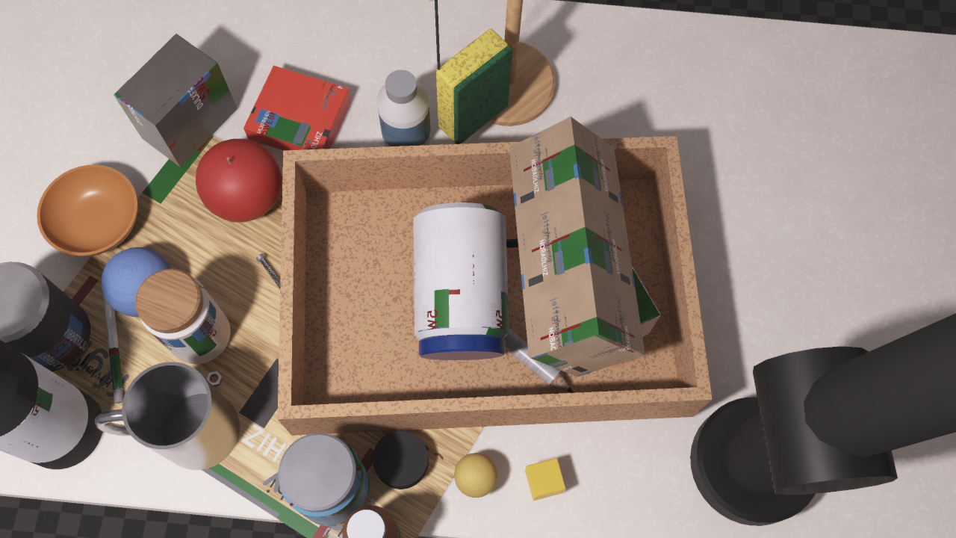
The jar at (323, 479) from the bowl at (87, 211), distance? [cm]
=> 40 centimeters.
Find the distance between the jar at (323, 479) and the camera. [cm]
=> 80 centimeters.
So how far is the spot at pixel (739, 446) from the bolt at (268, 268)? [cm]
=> 47 centimeters.
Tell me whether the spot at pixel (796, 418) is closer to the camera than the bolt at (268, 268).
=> Yes.
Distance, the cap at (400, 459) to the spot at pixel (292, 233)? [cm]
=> 23 centimeters.
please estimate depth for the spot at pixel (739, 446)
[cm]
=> 84 centimeters.
